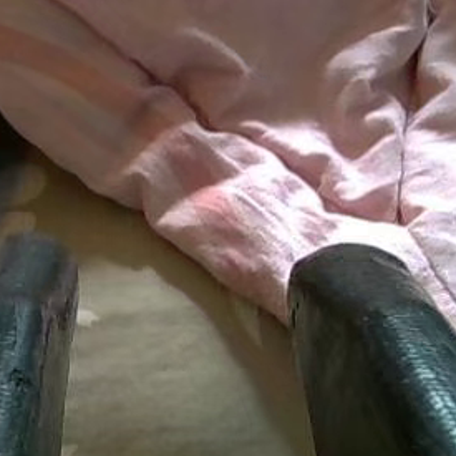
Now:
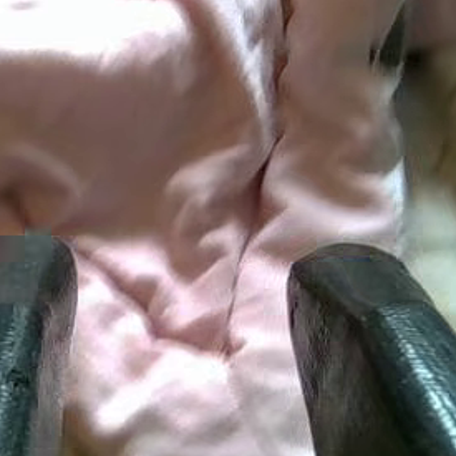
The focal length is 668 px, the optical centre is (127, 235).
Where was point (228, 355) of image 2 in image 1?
[403, 224]
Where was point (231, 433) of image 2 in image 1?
hidden
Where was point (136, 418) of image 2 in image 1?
hidden
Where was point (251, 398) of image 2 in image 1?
[434, 260]
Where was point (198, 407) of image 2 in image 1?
hidden
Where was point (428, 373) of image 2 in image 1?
on the gripper
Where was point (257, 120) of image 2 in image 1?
out of view
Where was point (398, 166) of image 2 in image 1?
out of view
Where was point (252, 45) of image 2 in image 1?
out of view
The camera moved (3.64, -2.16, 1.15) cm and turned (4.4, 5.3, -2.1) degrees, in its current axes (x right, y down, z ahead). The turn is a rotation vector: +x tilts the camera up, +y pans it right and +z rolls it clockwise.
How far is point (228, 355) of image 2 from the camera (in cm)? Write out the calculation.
Same point in image 1: (403, 224)
Lens distortion: small
Without the rotation = (403, 224) rotated by (-4.4, -5.3, 2.1) degrees = (333, 284)
Parallax in x = 333 - 228 = 105 px
Pixels from centre = 333 - 127 = 206 px
Depth = (focal length * move right - pixels from centre * move ahead) / parallax = (668 * 3.64 - 206 * 1.15) / 105 = (2431.52 - 236.9) / 105 = 2194.62 / 105 = 20.9 cm
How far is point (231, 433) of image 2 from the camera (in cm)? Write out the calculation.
Same point in image 1: hidden, so can't triangulate
Depth by eye ≈ 18.6 cm
